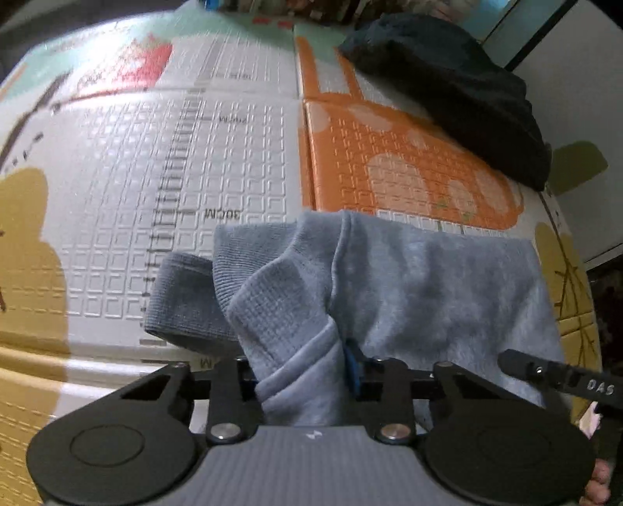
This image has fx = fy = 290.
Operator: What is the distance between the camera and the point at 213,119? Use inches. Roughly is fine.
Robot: Around 10 inches
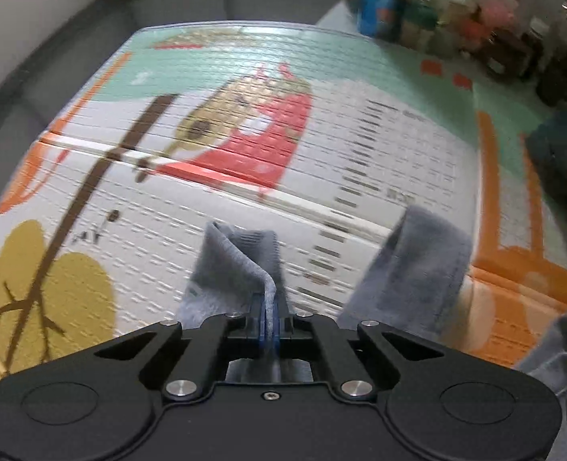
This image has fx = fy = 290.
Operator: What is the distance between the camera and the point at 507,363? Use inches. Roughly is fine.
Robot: Around 6 inches
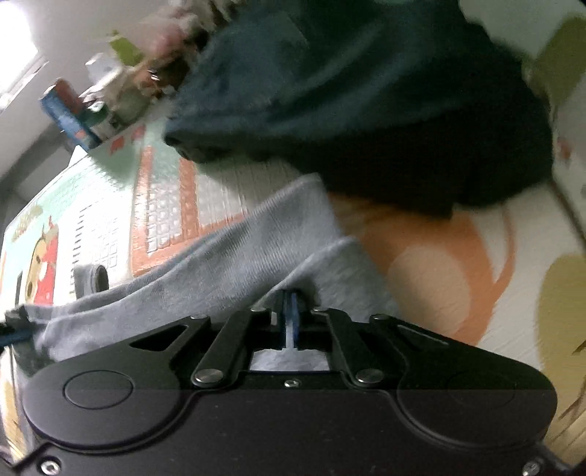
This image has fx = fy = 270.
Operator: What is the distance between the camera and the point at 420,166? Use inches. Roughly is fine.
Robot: Around 7 inches
